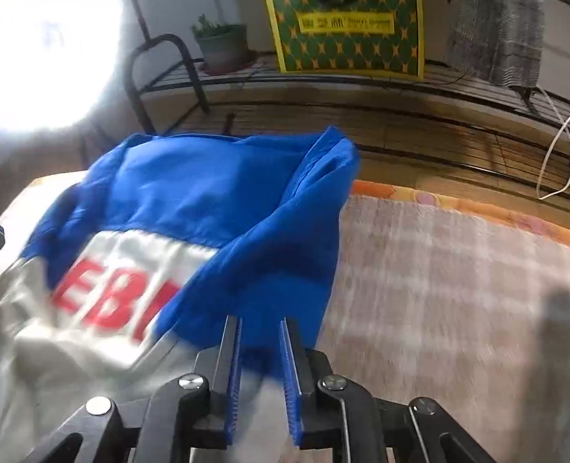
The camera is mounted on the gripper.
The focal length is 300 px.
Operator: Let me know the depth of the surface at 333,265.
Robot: 17 cm
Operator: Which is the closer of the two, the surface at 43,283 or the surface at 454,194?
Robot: the surface at 43,283
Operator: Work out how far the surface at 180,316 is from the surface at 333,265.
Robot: 9 cm
